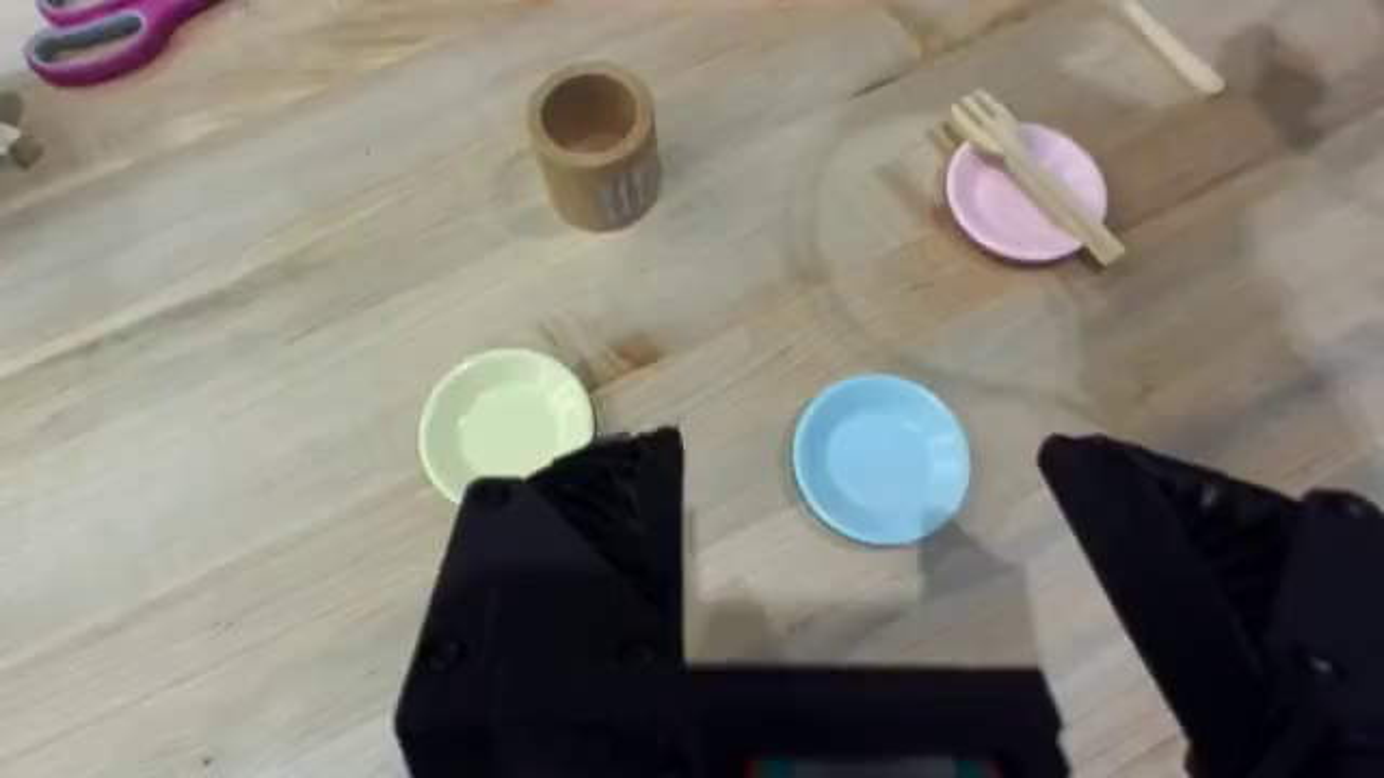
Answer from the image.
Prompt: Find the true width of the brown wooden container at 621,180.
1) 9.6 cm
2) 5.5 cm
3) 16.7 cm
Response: 2) 5.5 cm

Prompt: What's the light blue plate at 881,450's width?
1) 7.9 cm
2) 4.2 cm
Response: 1) 7.9 cm

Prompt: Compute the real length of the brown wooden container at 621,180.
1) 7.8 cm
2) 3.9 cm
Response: 1) 7.8 cm

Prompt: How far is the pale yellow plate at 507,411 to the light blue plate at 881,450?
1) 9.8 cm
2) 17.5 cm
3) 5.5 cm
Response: 2) 17.5 cm

